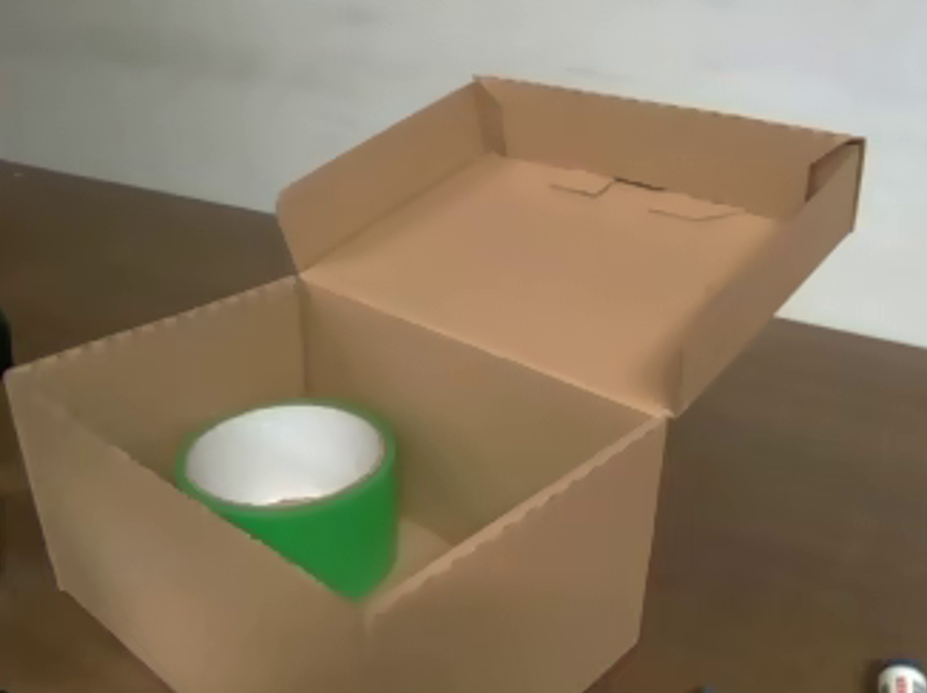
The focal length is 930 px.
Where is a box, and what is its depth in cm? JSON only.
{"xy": [501, 595], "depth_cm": 26.1}
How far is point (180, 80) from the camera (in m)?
0.804
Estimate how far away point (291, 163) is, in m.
0.780
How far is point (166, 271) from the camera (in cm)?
69.8
